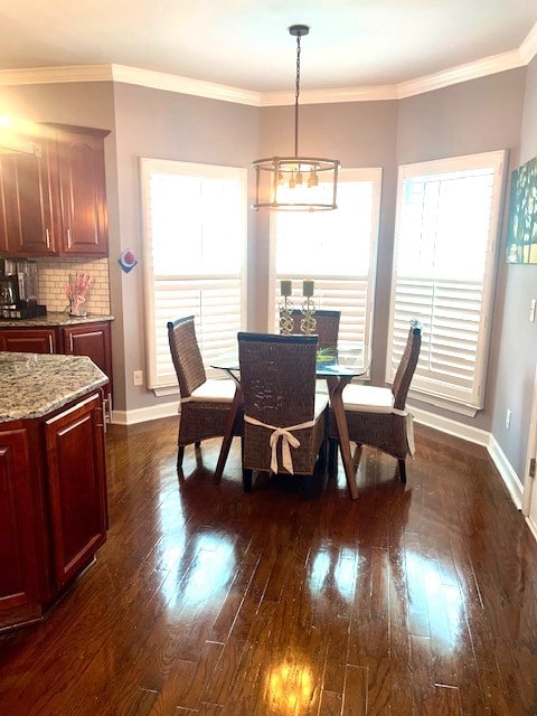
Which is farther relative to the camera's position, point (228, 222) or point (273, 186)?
point (228, 222)

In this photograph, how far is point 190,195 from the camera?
453 centimetres

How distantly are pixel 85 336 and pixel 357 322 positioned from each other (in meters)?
2.32

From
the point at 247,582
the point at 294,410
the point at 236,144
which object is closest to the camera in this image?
the point at 247,582

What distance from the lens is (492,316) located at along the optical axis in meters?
3.97

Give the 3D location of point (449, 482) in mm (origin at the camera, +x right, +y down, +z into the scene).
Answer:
(1168, 806, 3475)

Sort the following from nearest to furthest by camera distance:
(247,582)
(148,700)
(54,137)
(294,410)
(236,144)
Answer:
(148,700), (247,582), (294,410), (54,137), (236,144)

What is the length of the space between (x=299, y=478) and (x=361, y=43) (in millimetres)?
2892

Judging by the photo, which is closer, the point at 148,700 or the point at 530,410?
the point at 148,700

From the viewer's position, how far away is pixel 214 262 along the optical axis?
4742mm

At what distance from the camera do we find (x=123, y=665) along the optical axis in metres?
1.93

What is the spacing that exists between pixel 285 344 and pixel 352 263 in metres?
2.14

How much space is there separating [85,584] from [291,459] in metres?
1.25

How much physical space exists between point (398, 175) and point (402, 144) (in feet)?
0.81

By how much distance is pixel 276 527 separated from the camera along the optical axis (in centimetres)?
289

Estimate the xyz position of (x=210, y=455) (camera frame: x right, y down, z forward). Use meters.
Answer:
(-0.42, 0.71, 3.89)

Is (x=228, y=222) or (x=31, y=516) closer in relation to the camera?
(x=31, y=516)

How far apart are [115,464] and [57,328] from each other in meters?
1.12

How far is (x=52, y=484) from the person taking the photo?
2.06 metres

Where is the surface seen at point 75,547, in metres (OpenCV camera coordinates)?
(-0.82, 0.81, 2.28)

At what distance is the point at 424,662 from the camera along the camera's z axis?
196 centimetres

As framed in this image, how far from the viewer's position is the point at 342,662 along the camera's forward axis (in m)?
1.95

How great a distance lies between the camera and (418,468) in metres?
3.70
